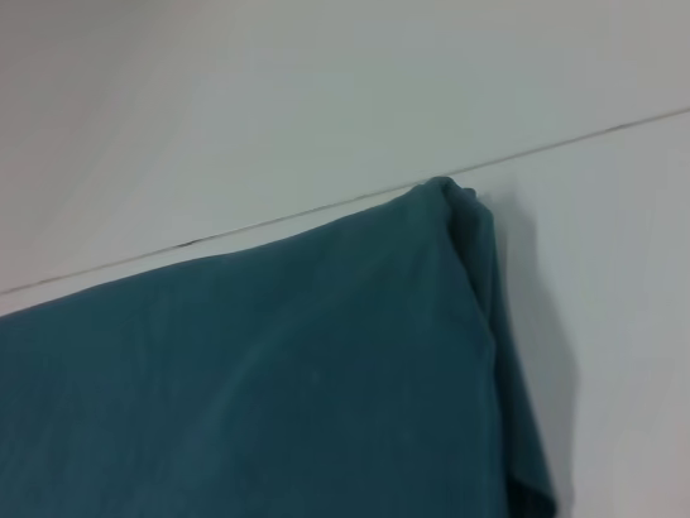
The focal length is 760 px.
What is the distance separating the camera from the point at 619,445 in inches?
10.51

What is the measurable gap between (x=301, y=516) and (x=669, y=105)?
250 millimetres

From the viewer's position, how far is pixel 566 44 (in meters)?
0.426

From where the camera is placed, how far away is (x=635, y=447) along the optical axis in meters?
0.264

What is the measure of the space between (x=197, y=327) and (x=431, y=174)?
14.7 centimetres

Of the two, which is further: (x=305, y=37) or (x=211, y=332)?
(x=305, y=37)

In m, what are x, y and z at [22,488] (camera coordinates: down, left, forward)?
(0.114, 0.160, 0.384)

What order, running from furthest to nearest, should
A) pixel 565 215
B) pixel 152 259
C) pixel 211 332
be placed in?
1. pixel 152 259
2. pixel 211 332
3. pixel 565 215

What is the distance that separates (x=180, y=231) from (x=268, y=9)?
9.53 inches

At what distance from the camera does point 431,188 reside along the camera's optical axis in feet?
1.165

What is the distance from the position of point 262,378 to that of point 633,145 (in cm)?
20.4

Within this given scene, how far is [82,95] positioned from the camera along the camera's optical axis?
67.7cm

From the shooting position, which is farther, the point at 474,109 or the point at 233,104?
the point at 233,104

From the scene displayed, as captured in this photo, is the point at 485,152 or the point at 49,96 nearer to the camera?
the point at 485,152

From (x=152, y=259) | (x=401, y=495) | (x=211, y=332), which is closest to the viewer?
(x=401, y=495)

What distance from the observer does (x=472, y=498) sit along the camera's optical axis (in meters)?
0.271

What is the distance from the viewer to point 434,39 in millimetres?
489

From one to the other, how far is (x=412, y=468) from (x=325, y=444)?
4.3 cm

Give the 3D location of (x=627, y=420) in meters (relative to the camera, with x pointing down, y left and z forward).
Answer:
(0.058, -0.101, 0.272)

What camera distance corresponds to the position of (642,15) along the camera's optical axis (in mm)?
414

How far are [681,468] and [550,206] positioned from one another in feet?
0.453

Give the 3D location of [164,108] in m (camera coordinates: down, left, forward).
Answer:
(-0.115, 0.137, 0.592)

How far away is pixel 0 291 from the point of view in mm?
521
